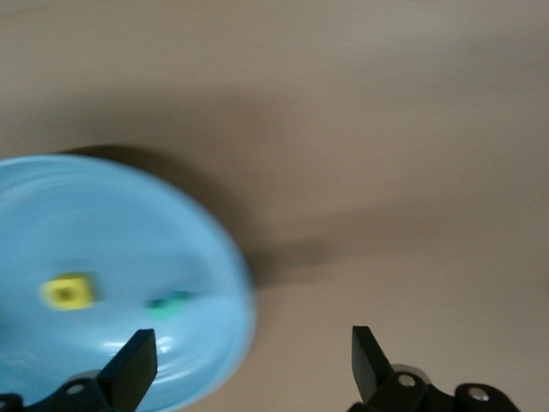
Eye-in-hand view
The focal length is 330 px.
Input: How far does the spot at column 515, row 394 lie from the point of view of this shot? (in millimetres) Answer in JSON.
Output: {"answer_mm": 291}
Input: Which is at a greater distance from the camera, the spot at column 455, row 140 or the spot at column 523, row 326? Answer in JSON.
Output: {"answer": "spot at column 523, row 326"}
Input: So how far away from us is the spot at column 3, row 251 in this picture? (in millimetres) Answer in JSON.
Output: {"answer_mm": 206}
